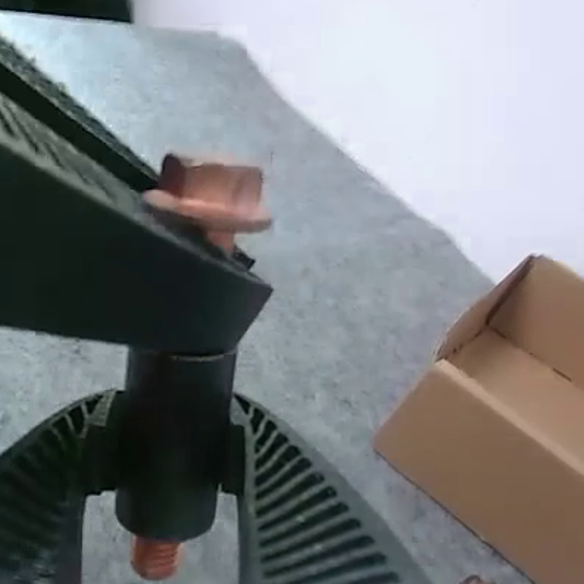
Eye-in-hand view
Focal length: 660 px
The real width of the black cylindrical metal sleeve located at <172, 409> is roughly 0.8 in.
